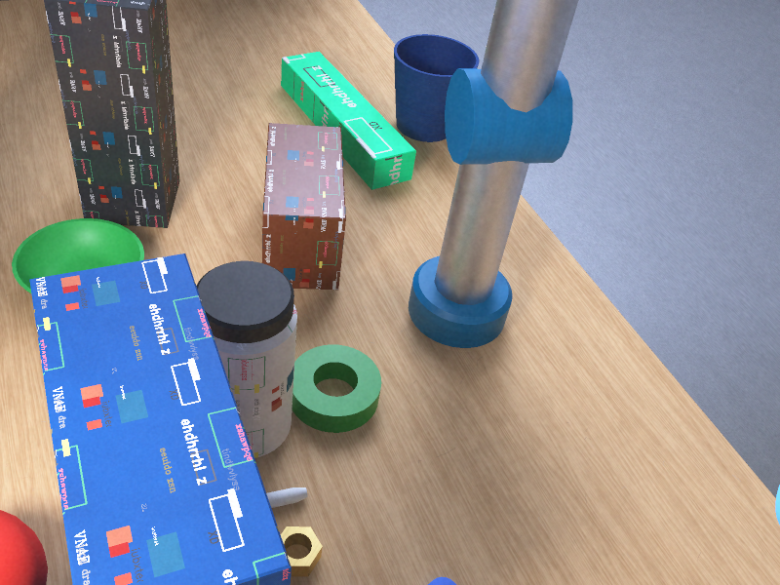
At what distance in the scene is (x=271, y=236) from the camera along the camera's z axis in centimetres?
62.0

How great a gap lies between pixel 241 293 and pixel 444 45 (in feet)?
1.568

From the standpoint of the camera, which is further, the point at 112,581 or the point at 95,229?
the point at 95,229

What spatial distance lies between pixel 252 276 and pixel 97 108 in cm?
23.4

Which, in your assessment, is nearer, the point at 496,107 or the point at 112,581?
the point at 112,581

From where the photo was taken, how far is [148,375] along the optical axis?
30.9 centimetres

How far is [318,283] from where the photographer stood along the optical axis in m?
0.658

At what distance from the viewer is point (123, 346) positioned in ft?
1.043

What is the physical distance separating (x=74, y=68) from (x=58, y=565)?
13.66 inches

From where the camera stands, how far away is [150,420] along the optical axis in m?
0.294

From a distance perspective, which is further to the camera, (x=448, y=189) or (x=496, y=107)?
(x=448, y=189)

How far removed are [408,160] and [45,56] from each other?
428 mm

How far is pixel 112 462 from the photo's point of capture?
28.0 cm

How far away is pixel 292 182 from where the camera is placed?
0.637 meters

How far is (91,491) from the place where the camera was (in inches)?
10.67

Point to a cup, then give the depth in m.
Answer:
[425,88], 0.789 m

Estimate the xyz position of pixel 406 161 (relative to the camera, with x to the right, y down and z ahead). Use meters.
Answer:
(0.015, -0.126, 0.769)

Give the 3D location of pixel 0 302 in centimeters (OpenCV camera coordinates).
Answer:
(-29.8, 0.8, 61.2)
